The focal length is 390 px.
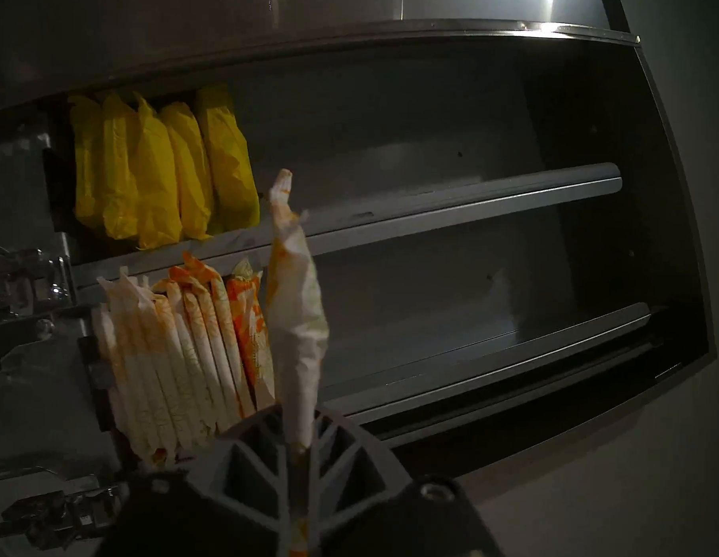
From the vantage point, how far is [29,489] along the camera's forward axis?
15.7 cm

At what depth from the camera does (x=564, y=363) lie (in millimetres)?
291

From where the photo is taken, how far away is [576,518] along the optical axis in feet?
1.056

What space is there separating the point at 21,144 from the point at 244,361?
0.596ft

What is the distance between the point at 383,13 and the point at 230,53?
0.111 m

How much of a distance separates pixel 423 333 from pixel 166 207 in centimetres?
23.4

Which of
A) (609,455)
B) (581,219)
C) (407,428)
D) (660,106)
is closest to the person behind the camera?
(407,428)

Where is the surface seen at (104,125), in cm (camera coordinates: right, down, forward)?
(-14.5, -9.2, 19.9)

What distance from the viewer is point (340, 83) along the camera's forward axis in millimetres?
338

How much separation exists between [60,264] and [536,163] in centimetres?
41.3

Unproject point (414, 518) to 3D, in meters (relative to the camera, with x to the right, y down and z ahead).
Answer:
(0.011, 0.042, 0.064)

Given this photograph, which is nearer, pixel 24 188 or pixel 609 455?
pixel 24 188

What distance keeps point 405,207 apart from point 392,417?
137 mm

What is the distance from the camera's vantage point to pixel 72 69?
192 millimetres

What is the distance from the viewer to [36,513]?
0.154 meters

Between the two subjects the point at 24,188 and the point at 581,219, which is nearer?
the point at 24,188

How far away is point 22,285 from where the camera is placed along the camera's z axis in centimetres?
16.6

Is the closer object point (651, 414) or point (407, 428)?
point (407, 428)

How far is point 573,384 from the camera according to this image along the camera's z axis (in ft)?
0.957

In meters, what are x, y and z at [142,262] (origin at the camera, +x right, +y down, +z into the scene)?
(-0.123, -0.011, 0.205)

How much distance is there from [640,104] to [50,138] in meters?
0.447

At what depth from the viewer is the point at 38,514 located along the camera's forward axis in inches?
6.07

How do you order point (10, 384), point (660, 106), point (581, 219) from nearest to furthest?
point (10, 384), point (660, 106), point (581, 219)
